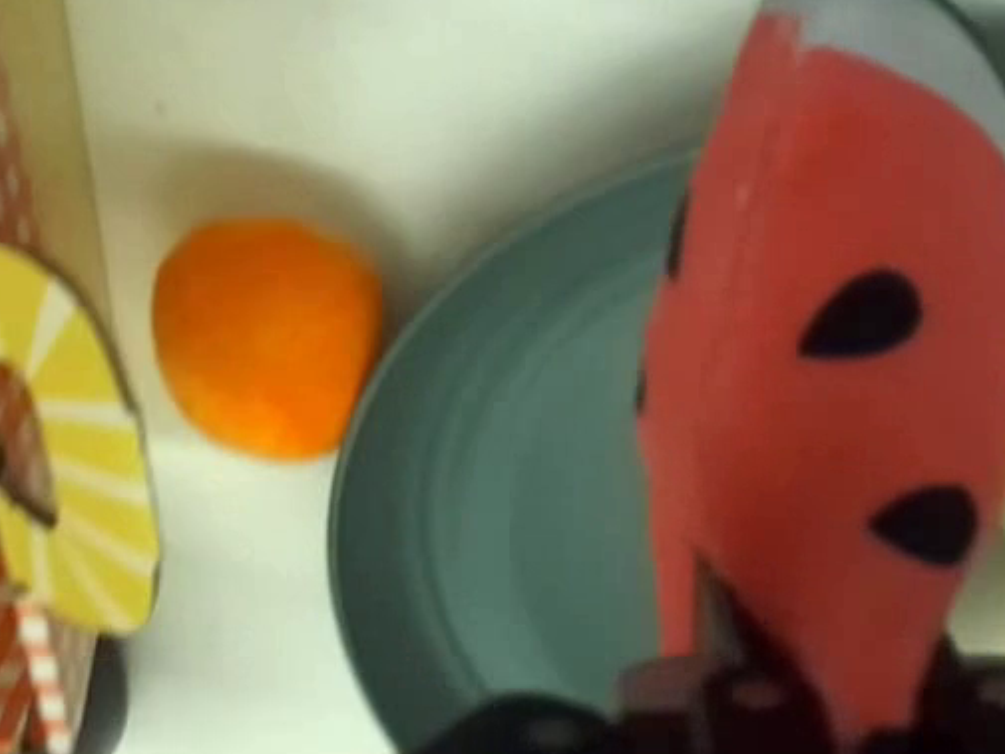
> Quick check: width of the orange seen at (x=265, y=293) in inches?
1.9 inches.
